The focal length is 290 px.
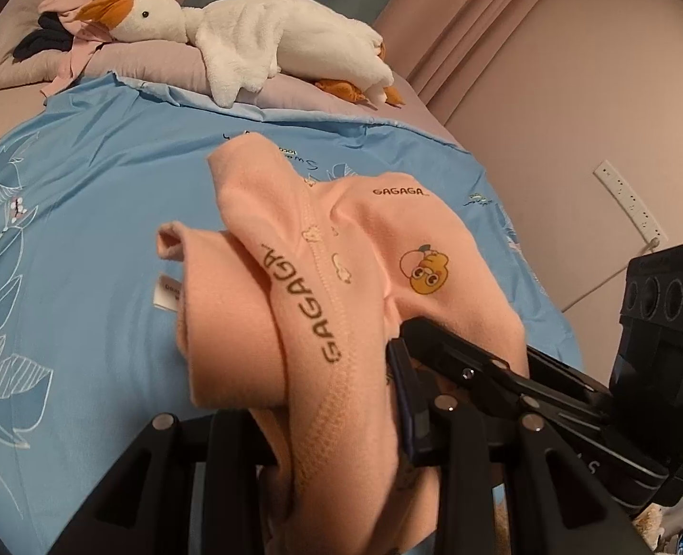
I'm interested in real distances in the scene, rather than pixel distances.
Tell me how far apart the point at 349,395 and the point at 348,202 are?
0.114 m

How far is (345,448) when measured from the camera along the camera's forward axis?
0.221 feet

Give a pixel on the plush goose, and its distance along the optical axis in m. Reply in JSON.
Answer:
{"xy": [274, 41], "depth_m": 0.428}

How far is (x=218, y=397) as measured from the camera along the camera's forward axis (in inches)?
2.64

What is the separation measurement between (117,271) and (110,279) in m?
0.011

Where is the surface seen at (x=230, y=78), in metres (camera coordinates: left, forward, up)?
(0.202, 0.409, 0.354)

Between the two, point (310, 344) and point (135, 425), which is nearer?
point (310, 344)

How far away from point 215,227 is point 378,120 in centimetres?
45.4

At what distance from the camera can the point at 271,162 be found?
11.1 cm

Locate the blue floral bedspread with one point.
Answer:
[88, 190]

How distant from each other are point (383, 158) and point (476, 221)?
0.903 feet

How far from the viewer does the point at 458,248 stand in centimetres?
14.2

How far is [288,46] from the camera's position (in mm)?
469

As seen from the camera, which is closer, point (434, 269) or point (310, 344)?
point (310, 344)

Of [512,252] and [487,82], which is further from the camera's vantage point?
[487,82]

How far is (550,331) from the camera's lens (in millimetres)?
541

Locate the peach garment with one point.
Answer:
[351,266]

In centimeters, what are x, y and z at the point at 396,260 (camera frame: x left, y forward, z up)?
(-2.7, 14.3, 0.8)

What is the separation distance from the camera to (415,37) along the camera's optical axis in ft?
3.283

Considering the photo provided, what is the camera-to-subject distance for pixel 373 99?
0.668 m
